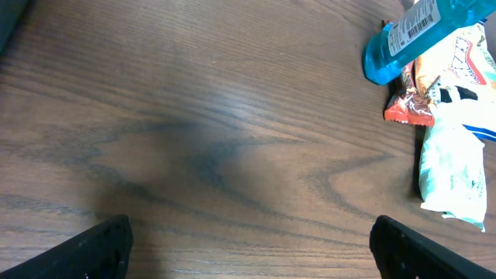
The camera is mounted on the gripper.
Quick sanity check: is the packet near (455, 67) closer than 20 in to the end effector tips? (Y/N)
Y

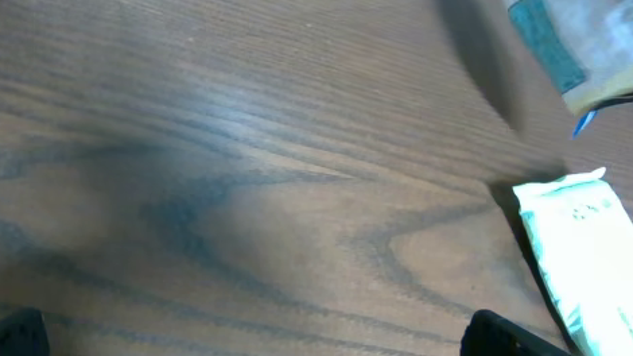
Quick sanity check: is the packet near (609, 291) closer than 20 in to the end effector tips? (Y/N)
Y

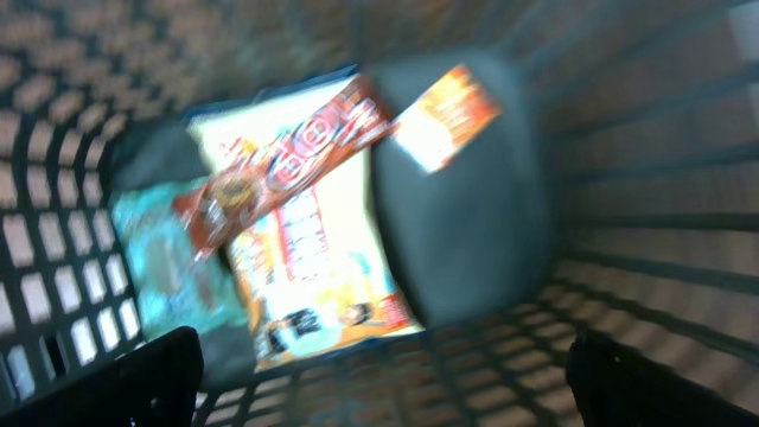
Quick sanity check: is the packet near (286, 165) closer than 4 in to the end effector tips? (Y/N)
N

